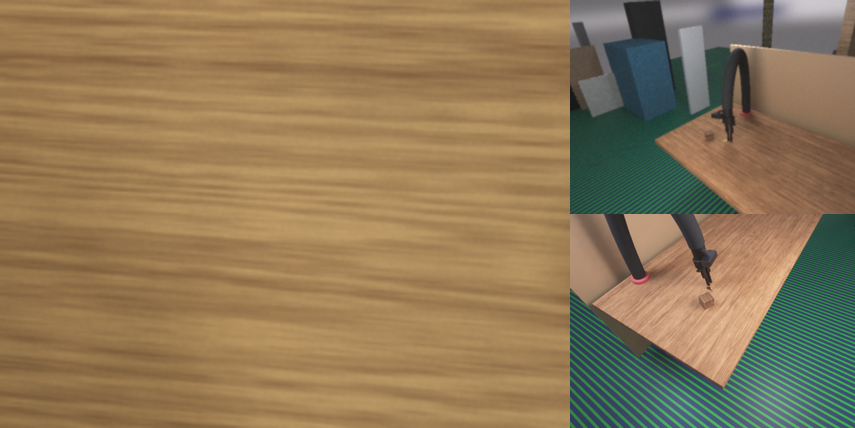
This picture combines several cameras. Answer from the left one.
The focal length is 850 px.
front-most of the surface at (32, 18), the surface at (534, 184)	The surface at (534, 184).
the surface at (379, 65) depth (from camera)	6.9 in.
the surface at (82, 160) range from camera	7.2 in.
